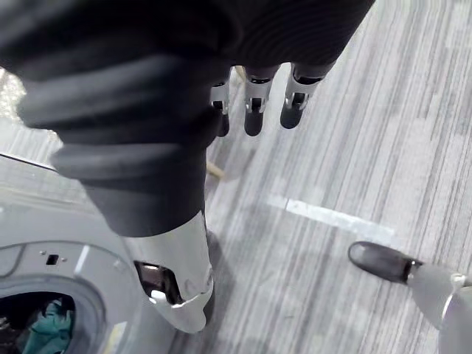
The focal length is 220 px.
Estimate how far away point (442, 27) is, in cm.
55.9
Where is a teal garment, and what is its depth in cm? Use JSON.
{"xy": [49, 337], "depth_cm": 42.4}
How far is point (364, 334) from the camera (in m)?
0.484
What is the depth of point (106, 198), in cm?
4.8
